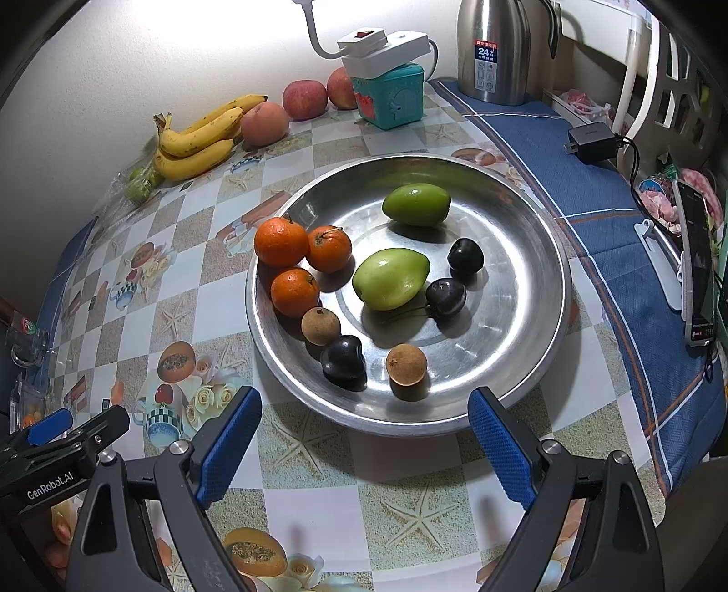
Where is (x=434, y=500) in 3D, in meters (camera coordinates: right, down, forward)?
(0.044, 0.114, 0.139)

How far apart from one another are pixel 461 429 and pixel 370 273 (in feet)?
0.35

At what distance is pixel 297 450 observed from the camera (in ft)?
0.55

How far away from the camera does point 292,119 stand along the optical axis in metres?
0.38

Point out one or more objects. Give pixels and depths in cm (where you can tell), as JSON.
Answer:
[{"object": "phone", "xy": [696, 264]}, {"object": "charger", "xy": [592, 141]}, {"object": "round steel tray", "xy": [537, 255], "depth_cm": 18.0}, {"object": "white power strip", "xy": [391, 55]}, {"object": "steel kettle", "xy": [494, 50]}]

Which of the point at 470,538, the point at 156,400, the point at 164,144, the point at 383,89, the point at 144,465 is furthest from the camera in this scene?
the point at 164,144

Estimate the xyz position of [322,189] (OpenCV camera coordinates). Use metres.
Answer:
(-0.036, -0.111, 0.231)

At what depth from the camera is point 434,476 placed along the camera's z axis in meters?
0.15

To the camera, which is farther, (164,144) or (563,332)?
(164,144)

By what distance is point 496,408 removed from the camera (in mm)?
88

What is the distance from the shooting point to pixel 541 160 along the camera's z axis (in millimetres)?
251

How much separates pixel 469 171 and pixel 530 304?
12.7 centimetres

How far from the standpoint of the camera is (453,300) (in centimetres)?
17.4

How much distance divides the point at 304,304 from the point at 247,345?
0.06 meters

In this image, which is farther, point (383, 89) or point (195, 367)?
point (383, 89)

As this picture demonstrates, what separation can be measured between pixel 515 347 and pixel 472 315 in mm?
39

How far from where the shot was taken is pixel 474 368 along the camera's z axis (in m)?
0.17

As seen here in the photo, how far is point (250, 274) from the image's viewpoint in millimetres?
195
